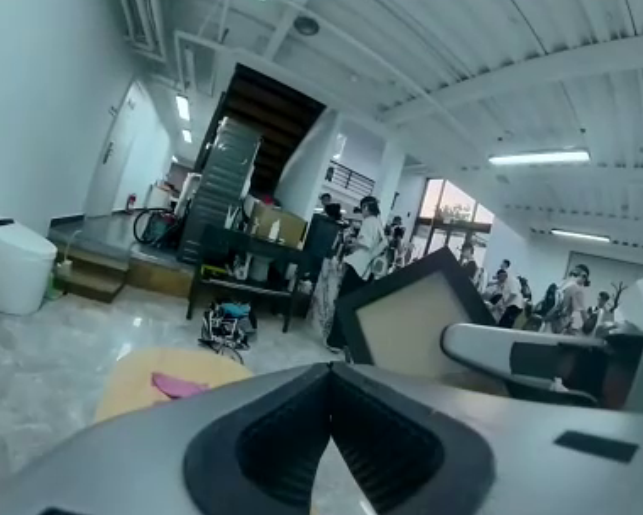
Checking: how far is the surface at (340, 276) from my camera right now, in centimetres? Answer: 257.7 centimetres.
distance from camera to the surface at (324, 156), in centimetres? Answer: 306.4 centimetres.
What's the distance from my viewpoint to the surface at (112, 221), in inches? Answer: 131.8 inches.
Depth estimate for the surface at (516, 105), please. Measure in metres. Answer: 1.929 metres.
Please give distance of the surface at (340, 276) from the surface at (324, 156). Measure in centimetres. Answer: 155.2 centimetres.
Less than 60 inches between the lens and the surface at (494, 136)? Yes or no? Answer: No.
